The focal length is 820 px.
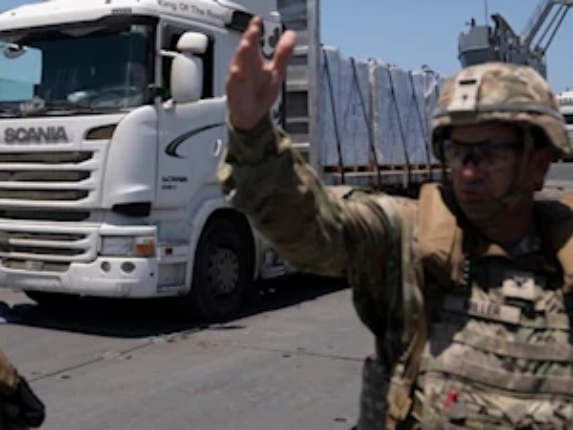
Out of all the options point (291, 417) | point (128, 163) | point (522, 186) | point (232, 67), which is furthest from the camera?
point (128, 163)

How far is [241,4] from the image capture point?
8.78 metres

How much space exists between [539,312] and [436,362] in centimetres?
26

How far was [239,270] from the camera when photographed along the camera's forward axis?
8595 millimetres

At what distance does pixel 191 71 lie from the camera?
7247 millimetres

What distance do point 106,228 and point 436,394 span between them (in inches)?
226

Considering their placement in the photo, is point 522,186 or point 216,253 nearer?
point 522,186

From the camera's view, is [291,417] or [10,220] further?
[10,220]

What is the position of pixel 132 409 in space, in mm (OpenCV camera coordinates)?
(-1005, 1268, 5428)

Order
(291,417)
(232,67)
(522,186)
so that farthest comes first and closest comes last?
(291,417)
(522,186)
(232,67)

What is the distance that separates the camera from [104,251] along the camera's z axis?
7300 mm

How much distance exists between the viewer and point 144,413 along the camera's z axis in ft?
17.6

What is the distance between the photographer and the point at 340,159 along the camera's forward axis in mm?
10142

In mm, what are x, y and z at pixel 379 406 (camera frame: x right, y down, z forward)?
(215, 444, 1945)

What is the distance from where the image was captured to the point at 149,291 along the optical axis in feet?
24.2

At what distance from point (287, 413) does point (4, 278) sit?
3.61 meters

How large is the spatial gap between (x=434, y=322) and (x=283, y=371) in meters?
4.53

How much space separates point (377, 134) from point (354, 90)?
2.86 feet

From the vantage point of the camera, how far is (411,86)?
12.5m

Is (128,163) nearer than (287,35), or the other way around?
(287,35)

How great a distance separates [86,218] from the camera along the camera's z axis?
24.3ft

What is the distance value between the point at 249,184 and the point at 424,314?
528 millimetres

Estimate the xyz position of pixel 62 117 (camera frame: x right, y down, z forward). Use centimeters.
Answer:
(-203, -88, 735)
